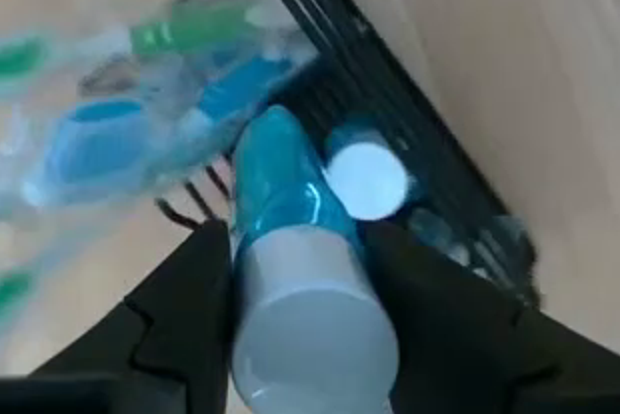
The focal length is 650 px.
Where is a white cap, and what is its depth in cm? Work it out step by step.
Position in the image: (313, 355)
Endpoints: (239, 331), (393, 331)
Apparent size = 393 - 239 = 154 px
Physical size: about 2.0 cm
Depth = focal length * physical size / apparent size = 650 * 2.0 / 154 = 8.4 cm
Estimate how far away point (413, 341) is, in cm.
8.4
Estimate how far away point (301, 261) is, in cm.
8.7
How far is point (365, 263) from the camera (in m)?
0.10
